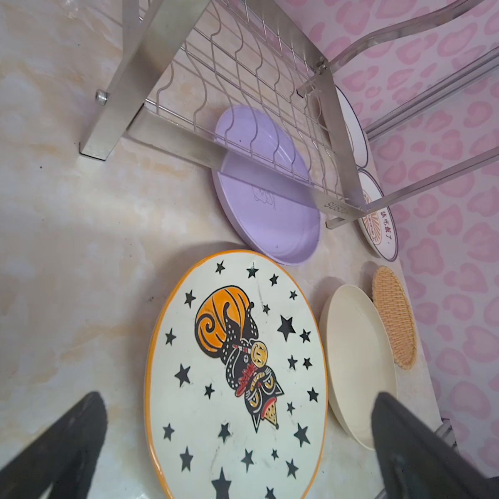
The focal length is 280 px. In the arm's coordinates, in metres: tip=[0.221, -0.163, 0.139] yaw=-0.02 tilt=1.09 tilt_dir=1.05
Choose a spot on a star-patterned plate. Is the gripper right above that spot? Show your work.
Star-patterned plate: pixel (236, 368)
Spot straight below the gripper: (95, 399)
Error right in the image ~ 0.115 m
Error up in the image ~ 0.020 m
Image right, in the arm's axes = (cos(yaw), sin(yaw)) = (cos(-0.02), sin(-0.02)) = (1.000, -0.020)
Image up, in the arm's axes = (-sin(yaw), cos(yaw)) = (0.020, 1.000)
Move = error right * image right + error up * image up = 0.115 * (1.000, -0.020) + 0.020 * (0.020, 1.000) = (0.115, 0.018) m
New position = tip + move = (0.221, -0.163) + (0.115, 0.018) = (0.336, -0.145) m
Length of the move = sqrt(0.115**2 + 0.018**2) = 0.116 m
Lined up (within 0.02 m)? 0.116 >= 0.02, so no
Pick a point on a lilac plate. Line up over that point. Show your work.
Lilac plate: pixel (277, 226)
Spot straight below the gripper: (95, 399)
Error right in the image ~ 0.191 m
Error up in the image ~ 0.186 m
Image right, in the arm's axes = (cos(yaw), sin(yaw)) = (cos(-0.02), sin(-0.02)) = (1.000, -0.020)
Image up, in the arm's axes = (-sin(yaw), cos(yaw)) = (0.020, 1.000)
Move = error right * image right + error up * image up = 0.191 * (1.000, -0.020) + 0.186 * (0.020, 1.000) = (0.195, 0.182) m
New position = tip + move = (0.221, -0.163) + (0.195, 0.182) = (0.416, 0.019) m
Length of the move = sqrt(0.195**2 + 0.182**2) = 0.267 m
Lined up before the move (within 0.02 m)? 0.267 >= 0.02, so no
